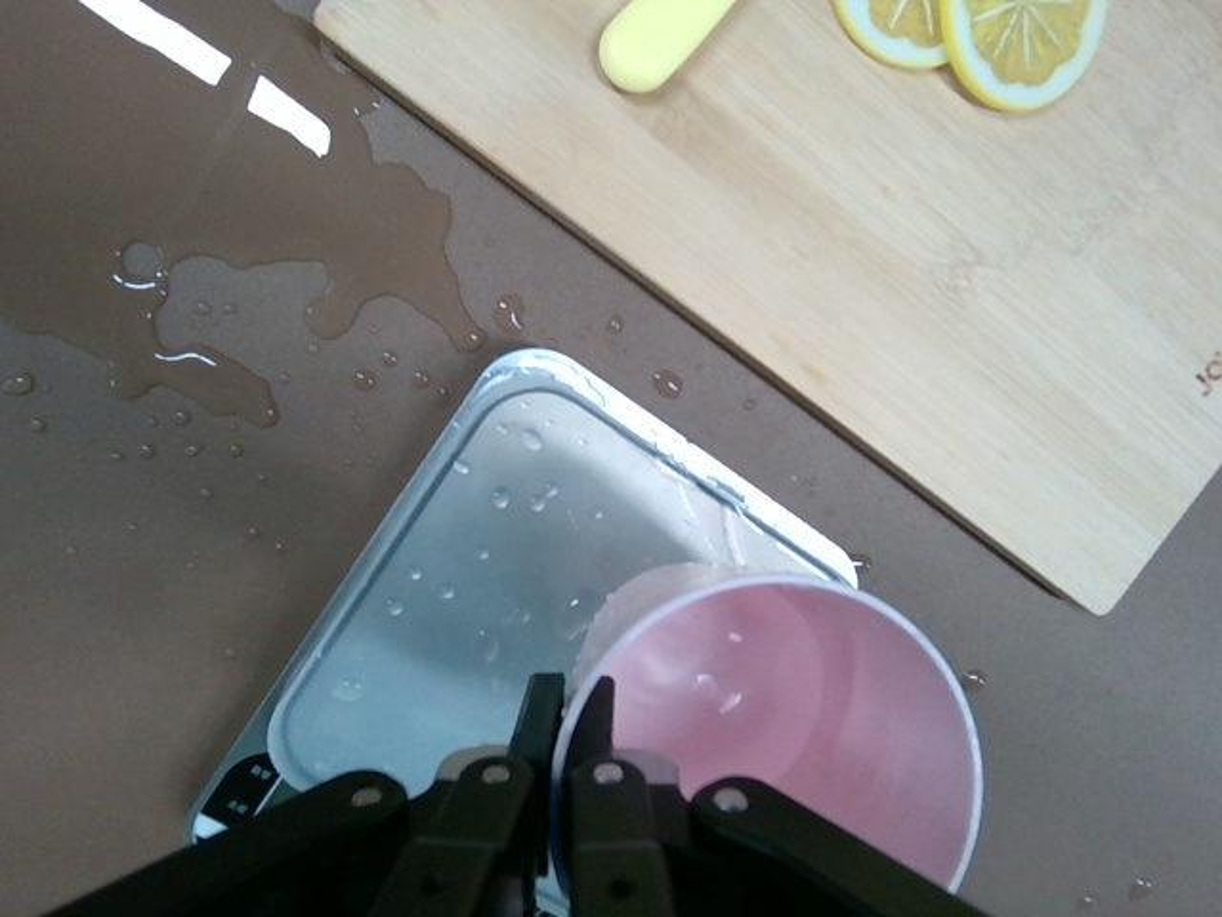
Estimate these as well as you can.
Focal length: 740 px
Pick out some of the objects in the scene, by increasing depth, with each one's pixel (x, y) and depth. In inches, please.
yellow handled knife: [646, 41]; 8.3 in
silver kitchen scale: [548, 490]; 8.4 in
lemon slice: [1009, 54]; 8.9 in
wooden cutting board: [1020, 318]; 9.8 in

